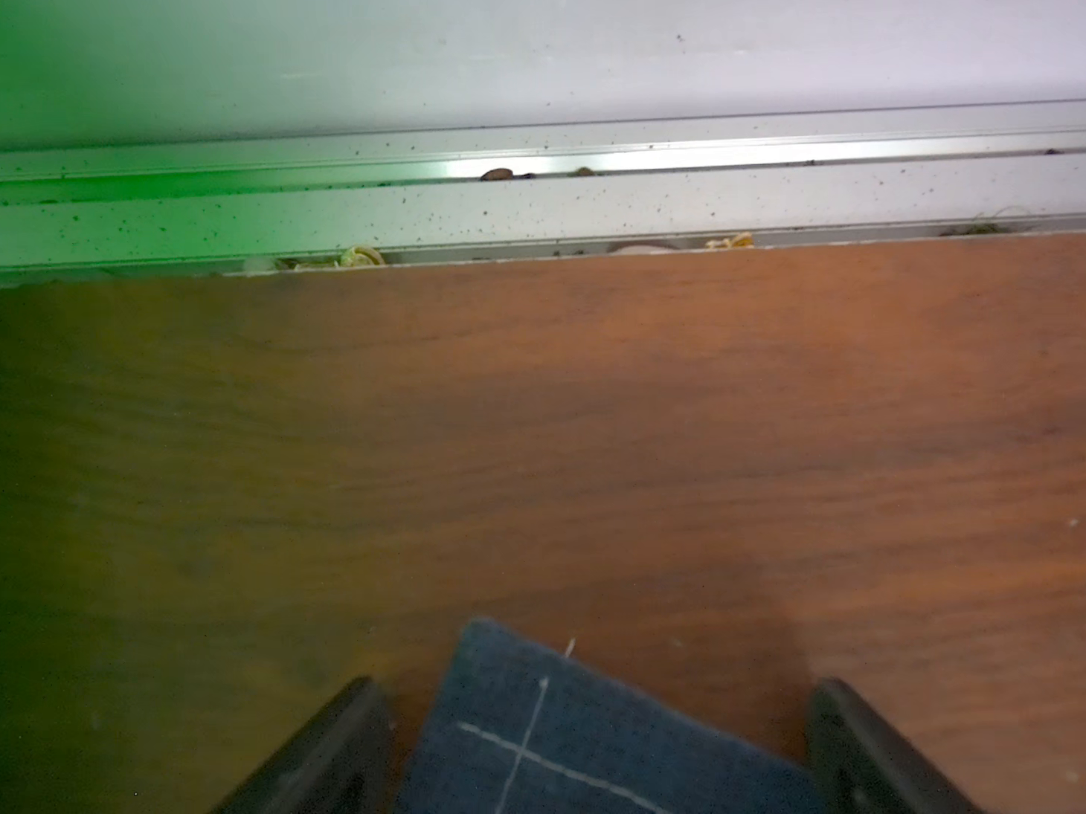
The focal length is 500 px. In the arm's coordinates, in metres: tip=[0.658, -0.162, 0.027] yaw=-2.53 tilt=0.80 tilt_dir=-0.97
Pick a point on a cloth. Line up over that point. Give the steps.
Cloth: pixel (542, 737)
Spot straight below the gripper: (589, 659)
Error right in the picture ~ -0.009 m
Error up in the picture ~ -0.011 m
Picture right, in the arm's axes = (cos(yaw), sin(yaw)) = (cos(-2.53), sin(-2.53)) = (-0.819, -0.574)
Picture up, in the arm's axes = (-sin(yaw), cos(yaw)) = (0.574, -0.819)
Move = error right * picture right + error up * picture up = -0.009 * (-0.819, -0.574) + (-0.011) * (0.574, -0.819) = (0.001, 0.014) m
New position = tip + move = (0.658, -0.162) + (0.001, 0.014) = (0.659, -0.148) m
Distance to move = sqrt(0.001**2 + 0.014**2) = 0.014 m
Already lined up (within 0.02 m)? 0.014 < 0.02, so yes
